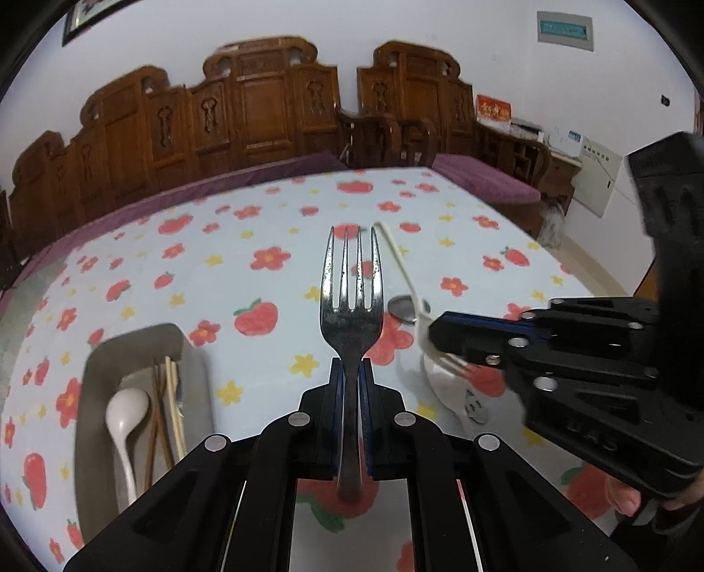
distance camera the desk @ (273, 211)
(in millimeters) Just the number. Don't guess: give "unknown" if it isn't shown. Answer: 455
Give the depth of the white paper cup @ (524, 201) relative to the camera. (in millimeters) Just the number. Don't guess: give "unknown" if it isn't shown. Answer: unknown
am i right that the surface at (181, 437) is further from camera than the steel fork
Don't guess: give "unknown" if it isn't shown. Answer: yes
Which has the lower depth value, the surface at (291, 318) or the surface at (173, 120)? Answer: surface at (291, 318)
